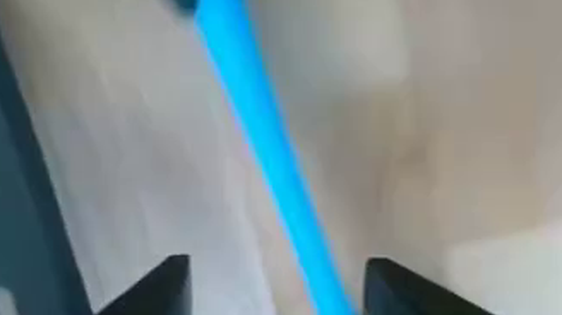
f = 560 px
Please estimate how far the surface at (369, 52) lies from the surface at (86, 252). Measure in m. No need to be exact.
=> Approx. 0.09 metres
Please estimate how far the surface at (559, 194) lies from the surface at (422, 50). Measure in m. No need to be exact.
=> Approx. 0.05 metres
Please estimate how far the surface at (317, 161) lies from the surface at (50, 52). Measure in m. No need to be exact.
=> Approx. 0.07 metres
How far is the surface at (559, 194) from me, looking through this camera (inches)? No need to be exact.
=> Approx. 6 inches
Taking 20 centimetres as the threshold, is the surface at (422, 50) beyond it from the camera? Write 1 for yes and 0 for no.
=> 0
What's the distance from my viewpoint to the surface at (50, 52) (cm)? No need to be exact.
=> Approx. 13 centimetres
